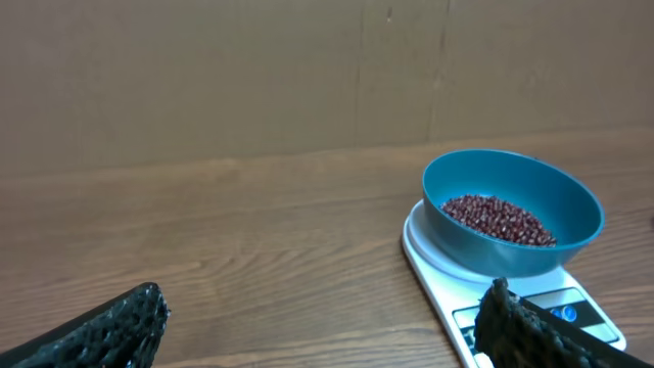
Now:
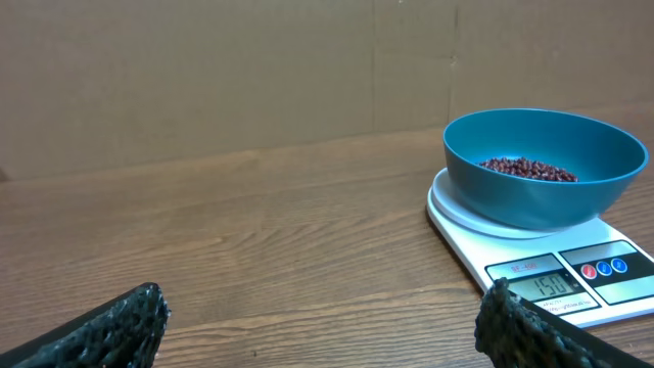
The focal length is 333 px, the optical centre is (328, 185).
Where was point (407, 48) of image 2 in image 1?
[392, 66]
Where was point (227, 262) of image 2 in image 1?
[206, 290]
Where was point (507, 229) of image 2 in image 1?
[474, 274]
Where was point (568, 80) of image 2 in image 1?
[542, 104]
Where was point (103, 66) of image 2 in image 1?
[75, 67]
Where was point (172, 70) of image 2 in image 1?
[150, 75]
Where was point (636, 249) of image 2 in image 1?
[584, 298]
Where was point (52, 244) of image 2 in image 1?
[21, 261]
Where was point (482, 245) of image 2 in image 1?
[450, 287]
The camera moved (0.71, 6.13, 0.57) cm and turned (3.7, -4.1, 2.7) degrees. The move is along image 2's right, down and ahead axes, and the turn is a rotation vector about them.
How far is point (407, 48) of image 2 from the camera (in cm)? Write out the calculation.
Match in image 1: (392, 66)
Lens distortion: small
Corrected for the turn = (392, 66) rotated by (-3.7, 4.1, -2.7) degrees = (410, 85)
Shift in y = 85 - 48 = 37 px
Pixels from centre = 85 - 185 = -100 px
Depth = (focal length · move down - pixels from centre · move ahead) / shift = (333 · 6.13 - (-100) · 0.57) / 37 = (2041.29 - (-57)) / 37 = 2098.29 / 37 = 56.7 cm
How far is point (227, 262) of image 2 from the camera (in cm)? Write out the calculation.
Match in image 1: (206, 290)
Lens distortion: small
Corrected for the turn = (206, 290) rotated by (-3.7, 4.1, -2.7) degrees = (235, 317)
Shift in y = 317 - 262 = 55 px
Pixels from centre = 317 - 185 = 132 px
Depth = (focal length · move down - pixels from centre · move ahead) / shift = (333 · 6.13 - 132 · 0.57) / 55 = (2041.29 - 75.24) / 55 = 1966.05 / 55 = 35.7 cm
